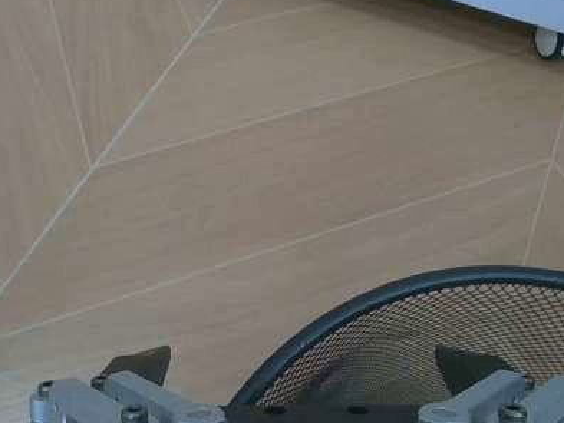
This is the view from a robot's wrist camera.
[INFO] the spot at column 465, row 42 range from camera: 0.636 m
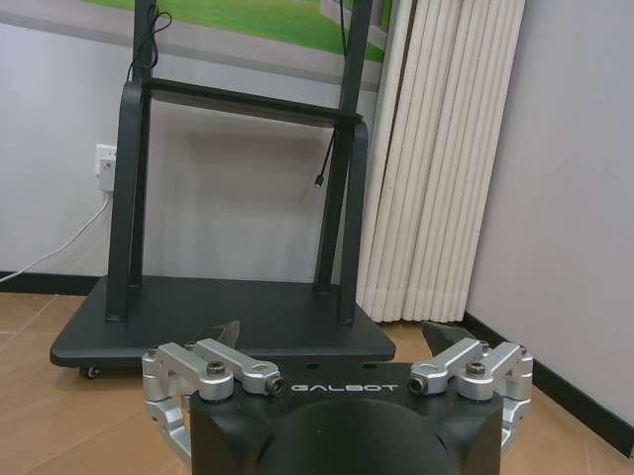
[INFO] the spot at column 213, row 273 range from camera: 1.156 m
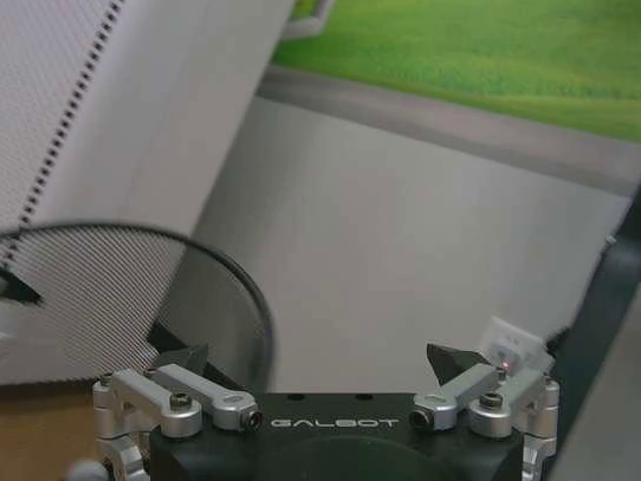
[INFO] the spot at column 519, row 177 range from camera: 0.809 m
